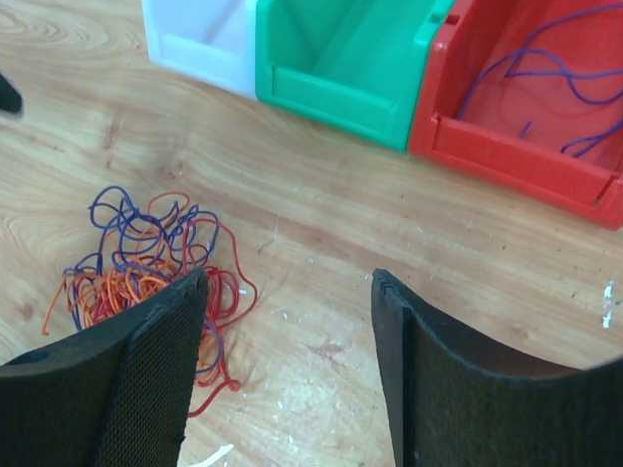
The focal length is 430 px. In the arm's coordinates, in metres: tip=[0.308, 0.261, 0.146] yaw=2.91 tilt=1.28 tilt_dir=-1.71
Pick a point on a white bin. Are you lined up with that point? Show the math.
White bin: pixel (197, 15)
Where the gripper would land if it went straight down: (364, 334)
Error right in the picture ≈ -0.128 m
Error up in the picture ≈ 0.276 m
Picture right, in the arm's axes = (cos(yaw), sin(yaw)) = (cos(2.91), sin(2.91)) = (-0.973, 0.230)
Picture up, in the arm's axes = (-sin(yaw), cos(yaw)) = (-0.230, -0.973)
Move = error right × picture right + error up × picture up = -0.128 × (-0.973, 0.230) + 0.276 × (-0.230, -0.973) = (0.061, -0.298) m
Target = tip + move = (0.308, 0.261) + (0.061, -0.298) = (0.369, -0.037) m
Length of the move = √(0.061² + (-0.298)²) = 0.304 m
Lined up (within 0.02 m)? 0.304 ≥ 0.02, so no
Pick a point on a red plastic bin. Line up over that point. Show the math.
Red plastic bin: pixel (597, 185)
Where the gripper would land if it went straight down: (364, 334)
Error right in the picture ≈ 0.130 m
Error up in the picture ≈ 0.062 m
Picture right, in the arm's axes = (cos(yaw), sin(yaw)) = (cos(2.91), sin(2.91)) = (-0.973, 0.230)
Picture up, in the arm's axes = (-sin(yaw), cos(yaw)) = (-0.230, -0.973)
Move = error right × picture right + error up × picture up = 0.130 × (-0.973, 0.230) + 0.062 × (-0.230, -0.973) = (-0.141, -0.030) m
Target = tip + move = (0.308, 0.261) + (-0.141, -0.030) = (0.167, 0.231) m
Length of the move = √((-0.141)² + (-0.030)²) = 0.144 m
Already lined up (within 0.02 m)? 0.144 ≥ 0.02, so no
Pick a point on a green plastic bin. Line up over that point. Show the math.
Green plastic bin: pixel (345, 35)
Where the gripper would land if it went straight down: (364, 334)
Error right in the picture ≈ -0.001 m
Error up in the picture ≈ 0.233 m
Picture right, in the arm's axes = (cos(yaw), sin(yaw)) = (cos(2.91), sin(2.91)) = (-0.973, 0.230)
Picture up, in the arm's axes = (-sin(yaw), cos(yaw)) = (-0.230, -0.973)
Move = error right × picture right + error up × picture up = -0.001 × (-0.973, 0.230) + 0.233 × (-0.230, -0.973) = (-0.053, -0.227) m
Target = tip + move = (0.308, 0.261) + (-0.053, -0.227) = (0.255, 0.034) m
Length of the move = √((-0.053)² + (-0.227)²) = 0.233 m
Already lined up (within 0.02 m)? 0.233 ≥ 0.02, so no
